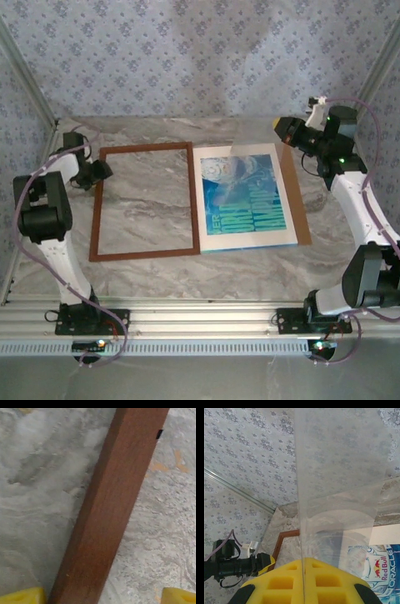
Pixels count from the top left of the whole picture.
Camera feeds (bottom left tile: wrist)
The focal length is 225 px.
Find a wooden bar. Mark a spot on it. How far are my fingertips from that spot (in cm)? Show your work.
Where the fingertips would meet: at (103, 600), depth ~ 9.3 cm
Wooden bar: at (115, 493), depth ~ 8.8 cm
Ahead = object depth - fingertip depth = 8.8 - 9.3 = -0.5 cm
Right of the fingertips ~ 0.5 cm
Down from the fingertips ~ -4.4 cm
Distance = sqrt(ahead**2 + right**2 + down**2) = sqrt((-0.5)**2 + 0.5**2 + (-4.4)**2) = 4.5 cm
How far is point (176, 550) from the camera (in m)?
0.114
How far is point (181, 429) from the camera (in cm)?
10.5
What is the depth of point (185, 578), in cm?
11.8
